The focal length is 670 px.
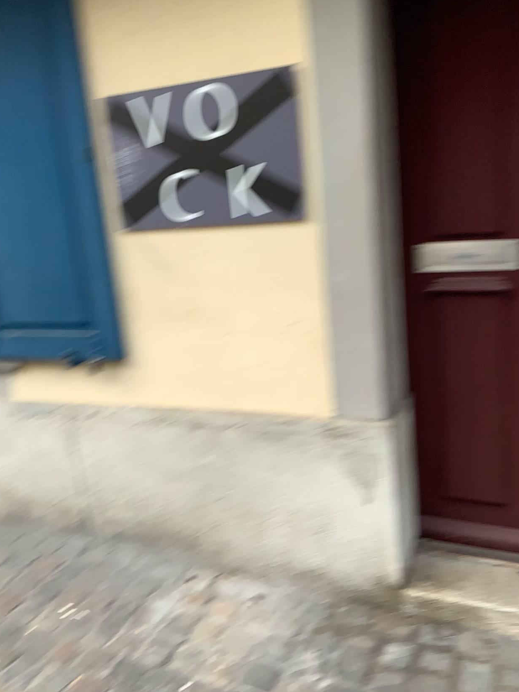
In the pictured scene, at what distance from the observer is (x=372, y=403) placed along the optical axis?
6.11 feet

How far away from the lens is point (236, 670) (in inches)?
72.1

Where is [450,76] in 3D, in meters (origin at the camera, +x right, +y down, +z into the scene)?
(0.49, -0.70, 1.73)

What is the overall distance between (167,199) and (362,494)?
1.01m

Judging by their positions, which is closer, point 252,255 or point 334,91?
point 334,91

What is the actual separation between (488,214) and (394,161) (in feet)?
0.97

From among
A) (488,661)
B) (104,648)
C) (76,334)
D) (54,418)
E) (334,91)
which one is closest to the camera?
(334,91)

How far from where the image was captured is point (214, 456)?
6.88ft

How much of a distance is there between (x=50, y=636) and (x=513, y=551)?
139cm

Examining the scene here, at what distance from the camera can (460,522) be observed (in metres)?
2.11

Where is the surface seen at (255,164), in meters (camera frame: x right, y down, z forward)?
(-0.01, -0.49, 1.78)

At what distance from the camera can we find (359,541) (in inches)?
77.9

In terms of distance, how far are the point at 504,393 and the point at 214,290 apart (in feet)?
2.88

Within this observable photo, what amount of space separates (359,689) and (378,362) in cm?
84

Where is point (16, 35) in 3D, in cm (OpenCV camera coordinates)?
(-72, -92, 195)

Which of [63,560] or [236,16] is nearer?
[236,16]

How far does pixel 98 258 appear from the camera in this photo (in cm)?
205

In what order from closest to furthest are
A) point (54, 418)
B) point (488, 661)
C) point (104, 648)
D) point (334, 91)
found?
point (334, 91)
point (488, 661)
point (104, 648)
point (54, 418)

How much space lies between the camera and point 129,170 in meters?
1.93

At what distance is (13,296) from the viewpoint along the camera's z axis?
87.0 inches

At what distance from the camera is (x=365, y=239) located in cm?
178

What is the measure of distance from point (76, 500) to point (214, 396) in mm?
739

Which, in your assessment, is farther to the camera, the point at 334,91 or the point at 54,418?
the point at 54,418
